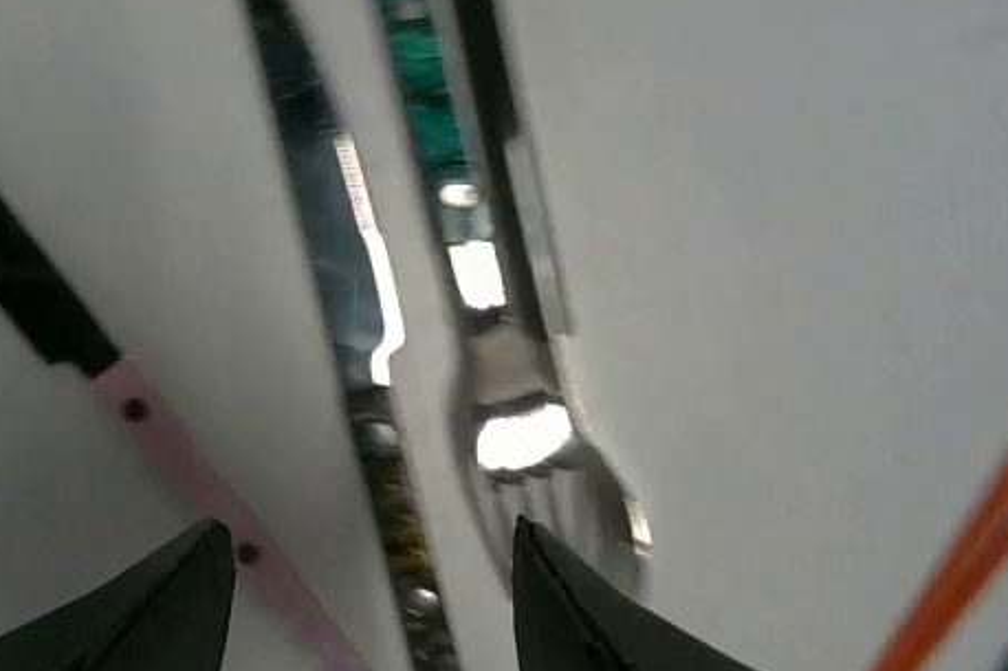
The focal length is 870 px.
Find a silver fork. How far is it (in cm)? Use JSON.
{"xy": [529, 432], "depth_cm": 23.4}
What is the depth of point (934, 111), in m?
0.236
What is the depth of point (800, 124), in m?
0.232
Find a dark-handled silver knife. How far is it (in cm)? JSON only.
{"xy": [362, 368], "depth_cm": 22.6}
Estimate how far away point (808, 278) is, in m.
0.239
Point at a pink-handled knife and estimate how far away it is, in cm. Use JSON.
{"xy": [89, 355], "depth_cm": 21.8}
